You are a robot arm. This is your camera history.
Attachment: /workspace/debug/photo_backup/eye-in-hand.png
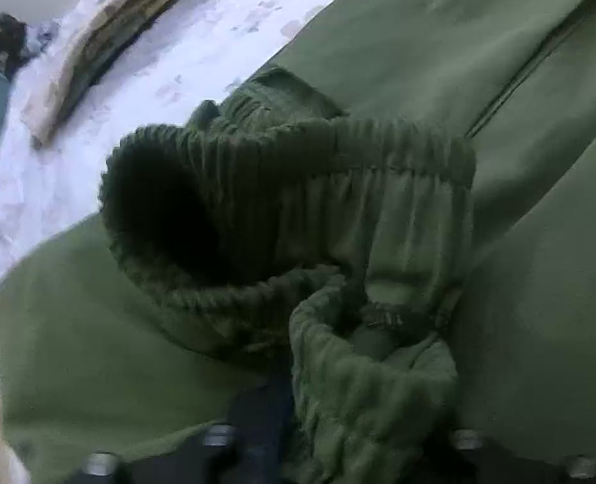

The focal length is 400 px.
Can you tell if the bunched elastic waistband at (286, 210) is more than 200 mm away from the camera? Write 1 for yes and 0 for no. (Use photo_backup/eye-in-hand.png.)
0
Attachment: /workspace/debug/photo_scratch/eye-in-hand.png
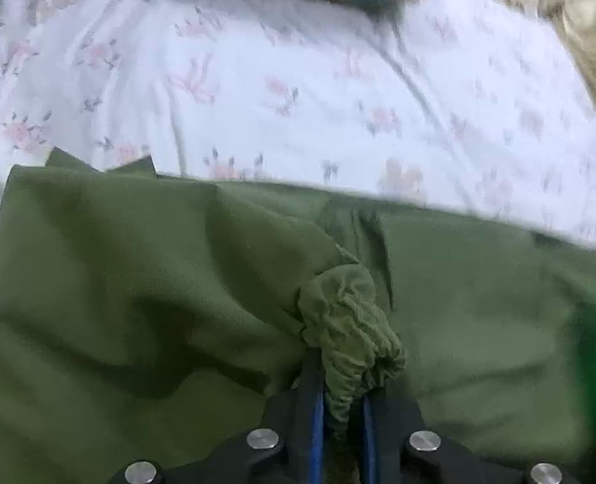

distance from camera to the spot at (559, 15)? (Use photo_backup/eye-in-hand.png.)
128 mm.
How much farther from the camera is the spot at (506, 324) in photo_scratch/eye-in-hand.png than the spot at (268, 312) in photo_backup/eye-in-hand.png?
168 mm.
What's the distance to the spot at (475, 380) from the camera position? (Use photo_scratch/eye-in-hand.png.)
251 mm.
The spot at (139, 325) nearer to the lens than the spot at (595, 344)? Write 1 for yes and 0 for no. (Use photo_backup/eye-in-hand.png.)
0
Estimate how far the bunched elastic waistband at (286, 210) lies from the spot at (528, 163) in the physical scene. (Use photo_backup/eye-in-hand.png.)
87 mm.
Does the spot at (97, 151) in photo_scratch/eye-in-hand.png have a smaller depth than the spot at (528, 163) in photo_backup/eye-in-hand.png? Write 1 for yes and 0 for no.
0
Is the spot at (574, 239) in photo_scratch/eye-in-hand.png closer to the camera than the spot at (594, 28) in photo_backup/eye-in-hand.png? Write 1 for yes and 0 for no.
0
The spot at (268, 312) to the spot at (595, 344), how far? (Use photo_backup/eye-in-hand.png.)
95 mm.
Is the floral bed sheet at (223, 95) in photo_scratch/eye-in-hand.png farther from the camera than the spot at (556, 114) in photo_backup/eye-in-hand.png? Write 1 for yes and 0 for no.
1
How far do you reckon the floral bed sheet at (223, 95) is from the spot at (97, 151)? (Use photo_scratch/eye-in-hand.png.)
121 mm.
